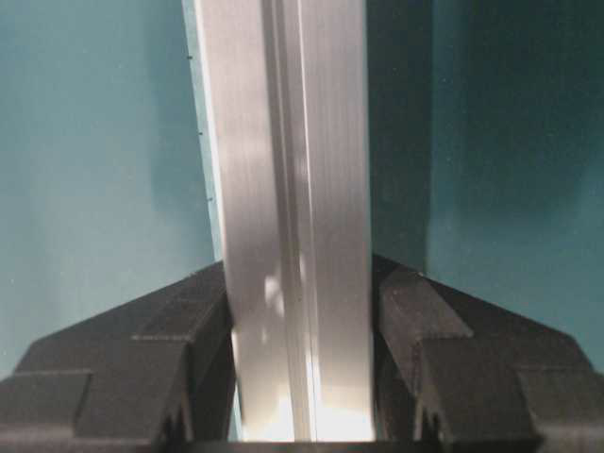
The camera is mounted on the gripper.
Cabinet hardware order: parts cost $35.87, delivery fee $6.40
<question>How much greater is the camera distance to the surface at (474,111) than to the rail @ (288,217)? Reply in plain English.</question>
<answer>About 2 in.</answer>
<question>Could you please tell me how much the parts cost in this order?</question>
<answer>The parts cost $35.87.</answer>
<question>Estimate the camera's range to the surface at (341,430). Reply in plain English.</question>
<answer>Roughly 5 in from the viewpoint.</answer>
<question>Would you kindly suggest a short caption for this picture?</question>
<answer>Close-up of a shiny metal bar between gripper fingers</answer>
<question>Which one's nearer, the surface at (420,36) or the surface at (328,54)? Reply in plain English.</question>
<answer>Should be the surface at (328,54).</answer>
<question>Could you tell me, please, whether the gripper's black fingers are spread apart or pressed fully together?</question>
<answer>The black fingers are spread apart, one on each side.</answer>
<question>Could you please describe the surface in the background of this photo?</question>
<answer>A plain teal-blue surface</answer>
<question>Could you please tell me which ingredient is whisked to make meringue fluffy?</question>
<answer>Egg whites</answer>
